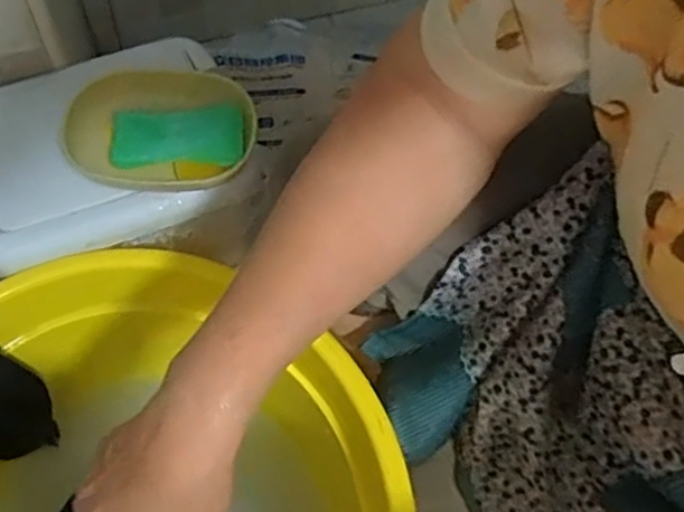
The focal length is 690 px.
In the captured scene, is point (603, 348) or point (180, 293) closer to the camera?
point (603, 348)

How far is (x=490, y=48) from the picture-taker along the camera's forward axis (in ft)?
1.06

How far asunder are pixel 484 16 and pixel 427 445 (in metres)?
0.29

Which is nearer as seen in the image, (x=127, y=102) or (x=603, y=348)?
(x=603, y=348)

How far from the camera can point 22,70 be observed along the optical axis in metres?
0.60

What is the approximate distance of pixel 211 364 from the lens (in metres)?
0.33

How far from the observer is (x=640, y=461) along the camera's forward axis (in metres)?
0.42

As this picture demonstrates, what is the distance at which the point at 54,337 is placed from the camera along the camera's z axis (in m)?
0.55

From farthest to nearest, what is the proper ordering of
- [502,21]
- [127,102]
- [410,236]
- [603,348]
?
1. [127,102]
2. [603,348]
3. [410,236]
4. [502,21]

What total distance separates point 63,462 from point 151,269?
0.22m

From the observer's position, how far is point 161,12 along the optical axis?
998 millimetres

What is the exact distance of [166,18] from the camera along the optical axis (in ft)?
3.30

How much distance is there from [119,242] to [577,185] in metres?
0.33

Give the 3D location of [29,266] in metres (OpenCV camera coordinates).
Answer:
(-0.241, 0.009, 0.500)

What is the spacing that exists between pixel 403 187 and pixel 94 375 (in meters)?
0.36

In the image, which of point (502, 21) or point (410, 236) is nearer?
point (502, 21)

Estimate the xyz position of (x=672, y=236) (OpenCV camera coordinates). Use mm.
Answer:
(128, -10, 308)

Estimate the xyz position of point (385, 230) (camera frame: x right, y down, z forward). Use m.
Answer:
(0.020, -0.014, 0.365)

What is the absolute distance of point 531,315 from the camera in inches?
17.29

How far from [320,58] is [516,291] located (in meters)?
0.41

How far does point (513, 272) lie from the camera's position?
44.8cm

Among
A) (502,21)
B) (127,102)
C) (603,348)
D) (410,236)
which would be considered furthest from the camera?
(127,102)

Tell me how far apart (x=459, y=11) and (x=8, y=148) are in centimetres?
40.5
